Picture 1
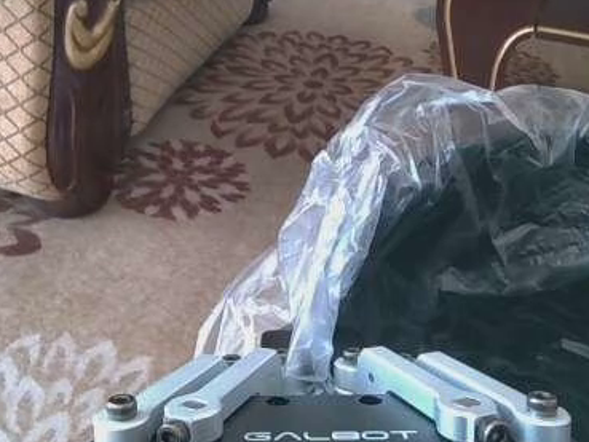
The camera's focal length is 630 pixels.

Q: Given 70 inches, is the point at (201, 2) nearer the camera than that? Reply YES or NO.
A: YES
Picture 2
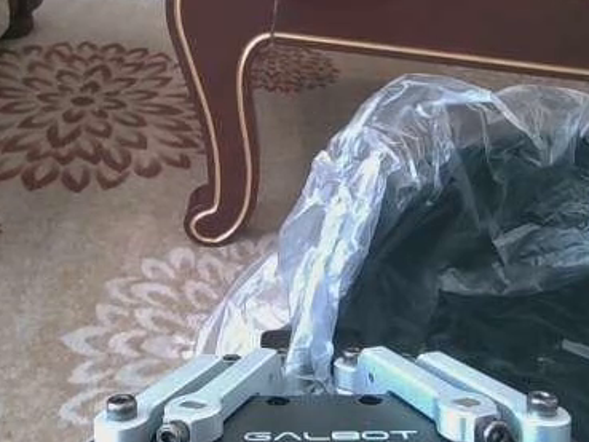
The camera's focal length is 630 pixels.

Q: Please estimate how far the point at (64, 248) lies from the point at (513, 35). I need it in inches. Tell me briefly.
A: ~24.5 inches
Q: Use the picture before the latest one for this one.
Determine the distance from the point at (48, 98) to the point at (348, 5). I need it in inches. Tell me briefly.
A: About 44.9 inches apart.
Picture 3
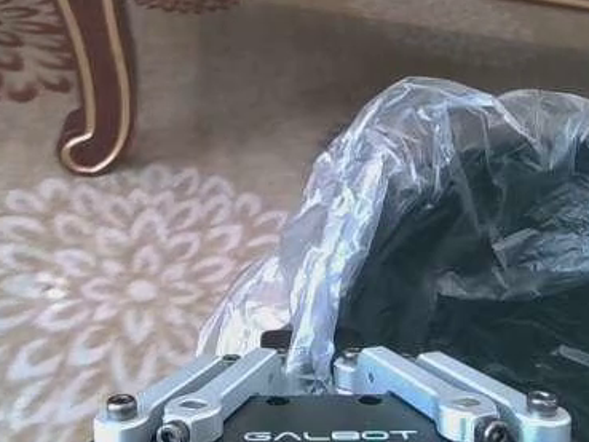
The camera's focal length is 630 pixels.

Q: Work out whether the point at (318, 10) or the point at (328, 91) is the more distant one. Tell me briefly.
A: The farther one is the point at (318, 10).
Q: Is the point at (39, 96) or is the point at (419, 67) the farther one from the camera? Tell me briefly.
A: I'd go with the point at (419, 67).
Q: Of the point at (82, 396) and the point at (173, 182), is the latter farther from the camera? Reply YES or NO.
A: YES
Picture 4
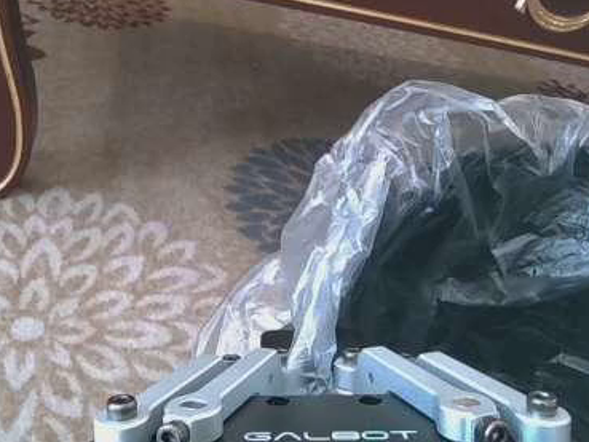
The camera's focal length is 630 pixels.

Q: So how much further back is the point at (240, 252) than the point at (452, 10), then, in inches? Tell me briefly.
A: By about 4.6 inches.
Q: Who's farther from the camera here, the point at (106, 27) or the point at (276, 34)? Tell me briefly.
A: My answer is the point at (276, 34).
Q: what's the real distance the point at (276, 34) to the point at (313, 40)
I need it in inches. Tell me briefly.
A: 3.4 inches
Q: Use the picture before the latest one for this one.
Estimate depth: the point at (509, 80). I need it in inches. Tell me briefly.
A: About 50.2 inches.
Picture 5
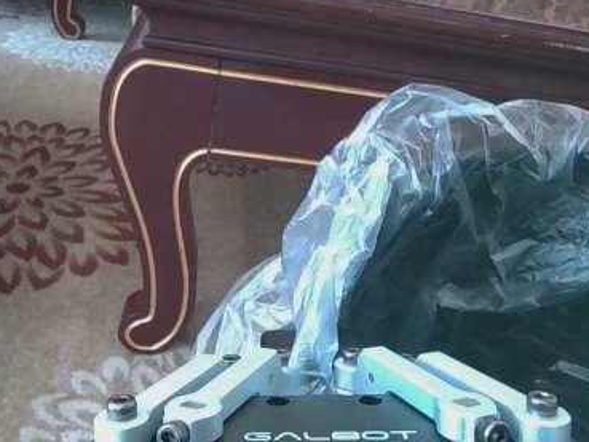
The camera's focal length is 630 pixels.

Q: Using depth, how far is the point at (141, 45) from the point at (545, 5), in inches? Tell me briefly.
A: Somewhere around 18.4 inches.
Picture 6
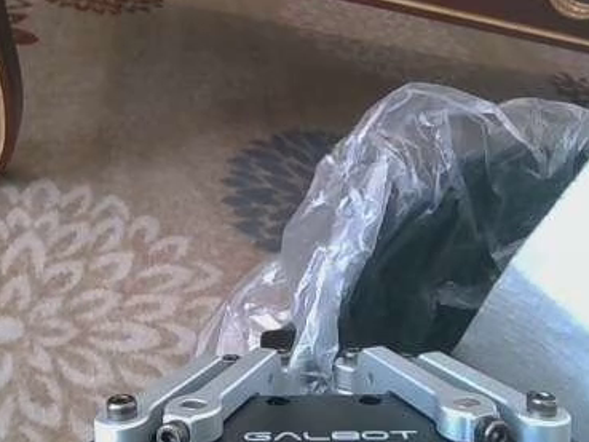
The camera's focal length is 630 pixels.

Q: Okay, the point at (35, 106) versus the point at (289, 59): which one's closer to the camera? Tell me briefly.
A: The nearer one is the point at (35, 106).
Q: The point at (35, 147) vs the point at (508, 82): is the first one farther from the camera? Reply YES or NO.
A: NO
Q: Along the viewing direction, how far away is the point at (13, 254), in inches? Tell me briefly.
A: Maybe 25.6 inches.
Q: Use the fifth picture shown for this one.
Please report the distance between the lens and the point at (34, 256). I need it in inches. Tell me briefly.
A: Estimated at 38.5 inches.
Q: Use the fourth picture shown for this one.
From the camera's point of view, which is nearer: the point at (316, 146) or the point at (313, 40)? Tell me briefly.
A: The point at (316, 146), I think.
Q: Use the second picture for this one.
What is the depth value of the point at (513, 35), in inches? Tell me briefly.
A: The point at (513, 35) sits about 28.0 inches away.
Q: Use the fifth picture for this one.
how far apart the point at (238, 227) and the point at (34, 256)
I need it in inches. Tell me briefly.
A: ~14.1 inches
